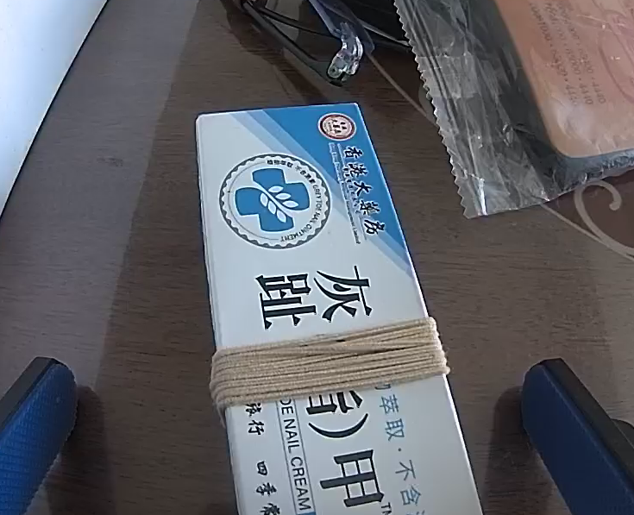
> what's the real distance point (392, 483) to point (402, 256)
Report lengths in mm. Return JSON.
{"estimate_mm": 46}
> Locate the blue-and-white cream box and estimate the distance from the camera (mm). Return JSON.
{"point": [344, 400], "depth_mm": 92}
